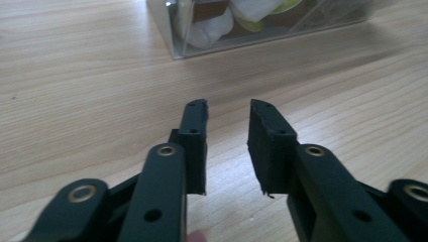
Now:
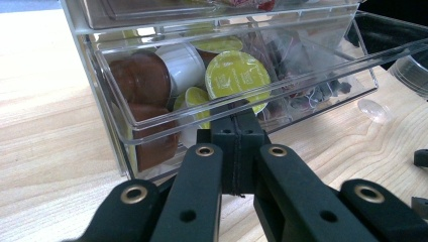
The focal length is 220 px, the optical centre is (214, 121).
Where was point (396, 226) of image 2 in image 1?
on the gripper
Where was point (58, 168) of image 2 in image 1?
[119, 51]
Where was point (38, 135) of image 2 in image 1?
[103, 30]
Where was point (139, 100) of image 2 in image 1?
out of view
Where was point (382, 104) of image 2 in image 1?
out of view
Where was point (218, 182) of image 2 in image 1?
on the gripper
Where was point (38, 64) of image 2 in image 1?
out of view
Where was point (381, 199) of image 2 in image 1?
on the gripper
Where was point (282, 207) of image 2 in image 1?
on the gripper
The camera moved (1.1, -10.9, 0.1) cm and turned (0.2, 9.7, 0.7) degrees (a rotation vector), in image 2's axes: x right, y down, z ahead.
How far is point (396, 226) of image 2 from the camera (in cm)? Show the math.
Match in image 1: it moves with the camera, so can't triangulate
Depth ≈ 4.9 cm
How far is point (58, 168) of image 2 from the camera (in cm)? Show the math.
Match in image 1: (119, 51)
Lens distortion: small
Corrected for the turn = (119, 51) rotated by (-0.2, -9.7, -0.7) degrees = (70, 47)
Shift in y = 47 - 168 = -121 px
Pixels from centre = 47 - 121 = -74 px
Depth = (focal length * move down - pixels from centre * move ahead) / shift = (220 * (-10.9) - (-74) * 0.1) / (-121) = (-2398 - (-7.4)) / (-121) = -2390.6 / (-121) = 19.8 cm
